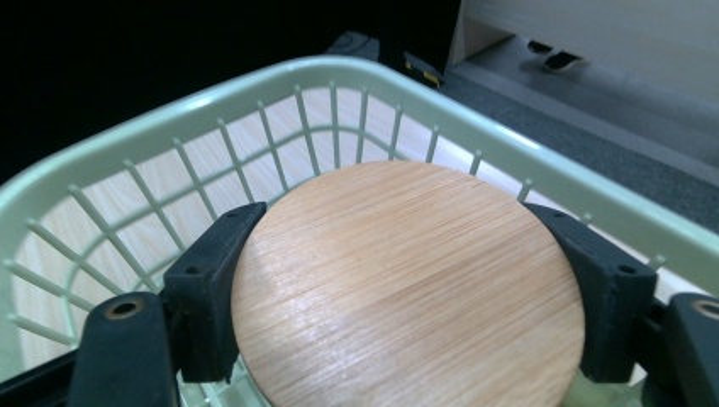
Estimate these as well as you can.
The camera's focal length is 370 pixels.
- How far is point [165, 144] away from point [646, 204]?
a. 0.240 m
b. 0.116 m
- a
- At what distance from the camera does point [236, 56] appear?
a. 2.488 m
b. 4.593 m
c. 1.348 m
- c
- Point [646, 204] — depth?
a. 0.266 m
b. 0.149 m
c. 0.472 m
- b
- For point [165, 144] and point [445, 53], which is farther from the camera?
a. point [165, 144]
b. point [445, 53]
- b
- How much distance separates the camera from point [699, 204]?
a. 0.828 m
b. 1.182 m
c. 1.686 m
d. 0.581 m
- b
